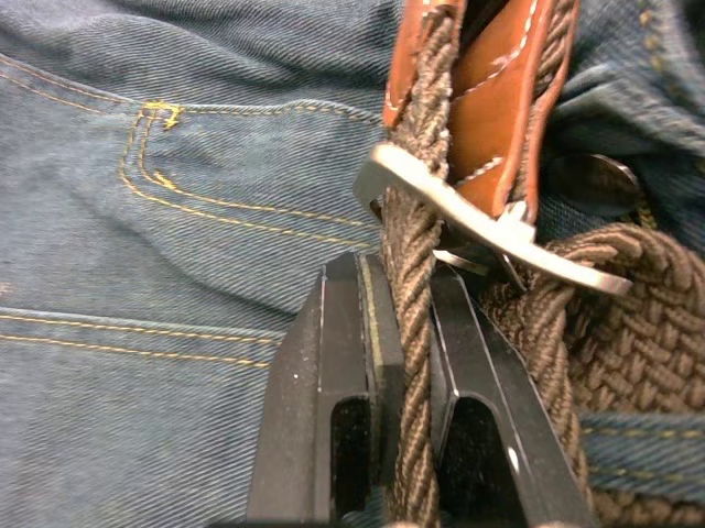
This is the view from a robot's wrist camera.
Relative to the camera, the buckle seen at (485, 226) sits at a depth of 6.2 cm.
Along the camera's viewing axis, pixel (302, 345) is 6.3 cm out.
When pixel (169, 377) and pixel (510, 90) are compared by camera distance, the farther is pixel (169, 377).
Ranking the braided belt seen at (410, 276) and pixel (216, 488) by depth, the farther comes out as pixel (216, 488).
